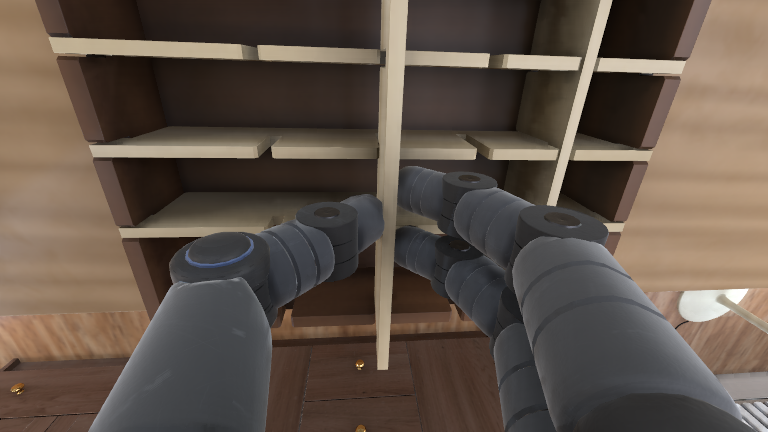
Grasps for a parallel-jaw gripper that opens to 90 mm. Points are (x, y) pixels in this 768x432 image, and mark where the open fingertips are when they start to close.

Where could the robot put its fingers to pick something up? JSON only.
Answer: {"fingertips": [[323, 27], [325, 85]]}

